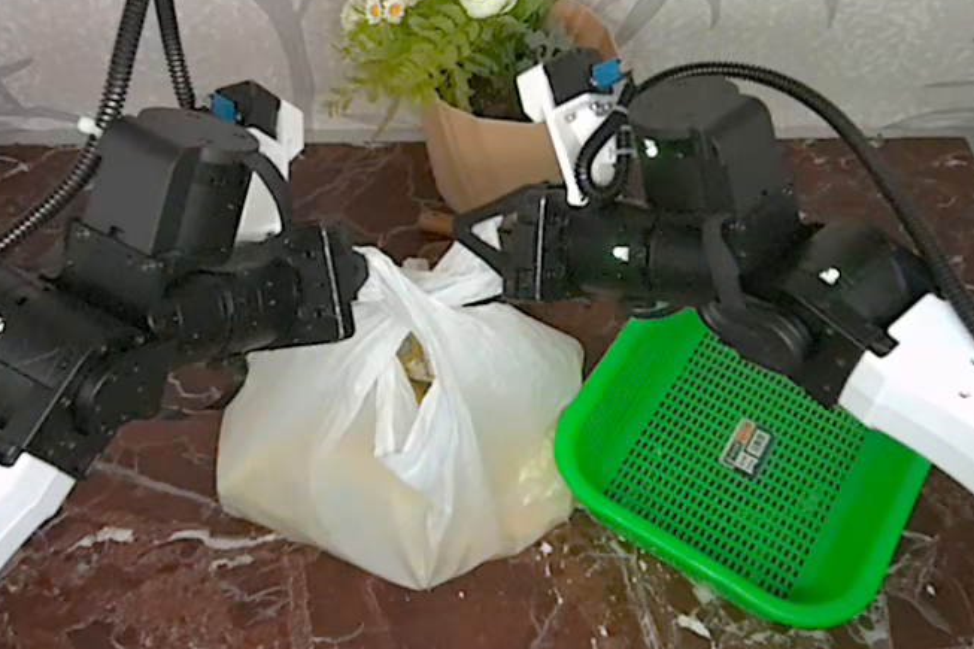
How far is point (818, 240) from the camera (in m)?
0.563
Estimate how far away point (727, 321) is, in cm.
54.6
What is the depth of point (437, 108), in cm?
101.4
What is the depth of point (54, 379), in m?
0.431
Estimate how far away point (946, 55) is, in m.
1.197
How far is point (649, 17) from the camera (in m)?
1.160
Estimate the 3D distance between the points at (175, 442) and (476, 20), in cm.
46.2
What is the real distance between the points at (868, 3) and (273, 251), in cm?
81.0
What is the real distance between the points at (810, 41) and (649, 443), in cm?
49.4
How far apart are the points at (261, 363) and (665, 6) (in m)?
0.584
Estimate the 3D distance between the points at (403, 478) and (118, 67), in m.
0.376
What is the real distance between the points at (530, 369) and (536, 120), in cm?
23.5
